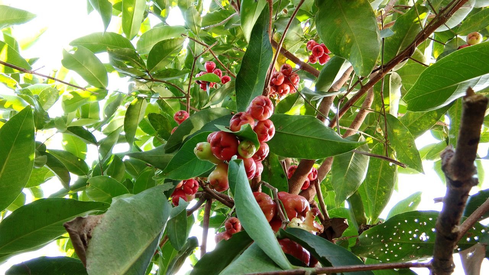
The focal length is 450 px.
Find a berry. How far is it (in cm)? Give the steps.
Position in the image: (219, 177)
Edge pixels: (218, 191), (221, 163)
Size in pixels = √((221 − 218)² + (191 − 163)²) = 28 px
Real size ≈ 4.6 cm
Distance from the camera = focal length × real size / size in pixels = 450 × 4.6 / 28 = 73.9 cm
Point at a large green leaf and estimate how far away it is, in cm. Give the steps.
Position in the image: (253, 214)
Edge pixels: (229, 162), (285, 269)
Size in pixels = √((285 − 229)² + (269 − 162)²) = 121 px
Real size ≈ 14.4 cm
Distance from the camera = focal length × real size / size in pixels = 450 × 14.4 / 121 = 53.6 cm
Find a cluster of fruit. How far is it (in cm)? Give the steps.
Position in the image: (237, 146)
Edge pixels: (208, 180), (272, 104)
Size in pixels = √((272 − 208)² + (180 − 104)²) = 99 px
Real size ≈ 15.7 cm
Distance from the camera = focal length × real size / size in pixels = 450 × 15.7 / 99 = 71.4 cm
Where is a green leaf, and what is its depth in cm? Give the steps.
Position in the image: (406, 238)
Edge pixels: (352, 247), (484, 227)
Size in pixels = √((484 − 352)² + (247 − 227)²) = 134 px
Real size ≈ 21.9 cm
Distance from the camera = focal length × real size / size in pixels = 450 × 21.9 / 134 = 73.5 cm
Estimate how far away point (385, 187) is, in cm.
99.5
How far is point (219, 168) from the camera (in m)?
0.728
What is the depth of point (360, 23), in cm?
75.8
